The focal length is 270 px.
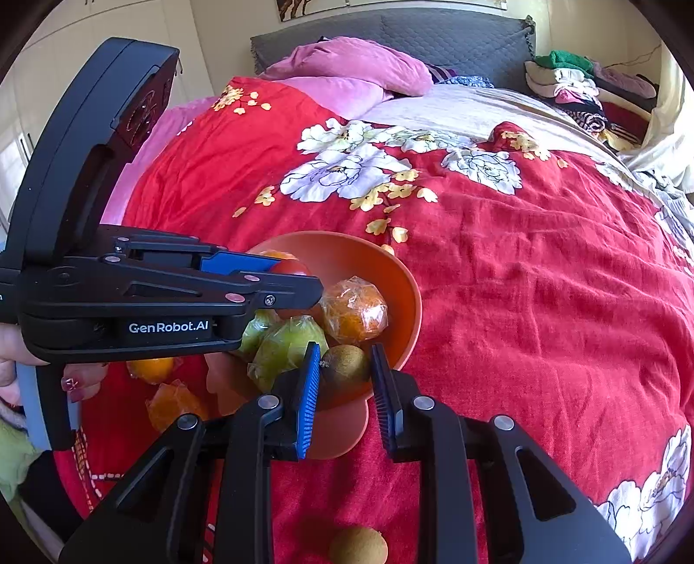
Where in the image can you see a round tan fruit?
(358, 546)

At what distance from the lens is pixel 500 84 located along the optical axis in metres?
1.189

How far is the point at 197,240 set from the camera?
0.471 ft

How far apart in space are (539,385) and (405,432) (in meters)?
0.095

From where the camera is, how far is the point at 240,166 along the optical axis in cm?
35.7

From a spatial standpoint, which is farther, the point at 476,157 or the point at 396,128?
the point at 396,128

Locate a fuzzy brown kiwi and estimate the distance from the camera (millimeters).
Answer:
(347,365), 110 millimeters

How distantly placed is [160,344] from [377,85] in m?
0.924

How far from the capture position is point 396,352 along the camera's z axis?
0.131m

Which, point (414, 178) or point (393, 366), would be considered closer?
point (393, 366)

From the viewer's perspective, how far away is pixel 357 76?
0.653 metres

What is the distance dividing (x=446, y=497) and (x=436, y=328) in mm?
114

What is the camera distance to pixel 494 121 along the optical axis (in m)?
0.516

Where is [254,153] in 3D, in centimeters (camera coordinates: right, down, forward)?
(-14.3, -20.1, 36.5)

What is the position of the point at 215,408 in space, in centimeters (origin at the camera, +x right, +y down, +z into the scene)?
(-8.1, 7.7, 13.7)

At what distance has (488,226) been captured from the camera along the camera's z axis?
20.0 centimetres

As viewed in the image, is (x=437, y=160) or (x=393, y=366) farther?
(x=437, y=160)

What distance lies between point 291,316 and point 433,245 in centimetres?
11.5

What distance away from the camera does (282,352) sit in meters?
0.128
